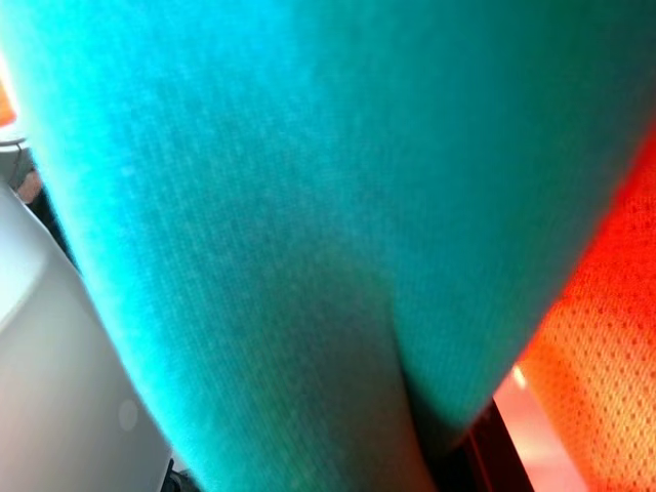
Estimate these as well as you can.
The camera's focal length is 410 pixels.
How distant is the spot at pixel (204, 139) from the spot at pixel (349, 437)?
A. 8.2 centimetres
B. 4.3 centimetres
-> B. 4.3 centimetres
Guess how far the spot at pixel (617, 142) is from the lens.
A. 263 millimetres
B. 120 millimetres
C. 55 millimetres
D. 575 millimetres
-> C. 55 millimetres
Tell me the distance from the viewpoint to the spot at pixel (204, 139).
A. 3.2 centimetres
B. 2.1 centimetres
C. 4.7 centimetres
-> C. 4.7 centimetres
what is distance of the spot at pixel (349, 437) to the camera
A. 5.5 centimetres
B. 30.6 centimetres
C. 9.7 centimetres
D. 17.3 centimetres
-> A. 5.5 centimetres
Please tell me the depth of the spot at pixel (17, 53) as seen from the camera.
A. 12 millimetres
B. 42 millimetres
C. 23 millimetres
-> B. 42 millimetres
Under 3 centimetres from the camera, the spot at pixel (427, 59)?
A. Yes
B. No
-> B. No
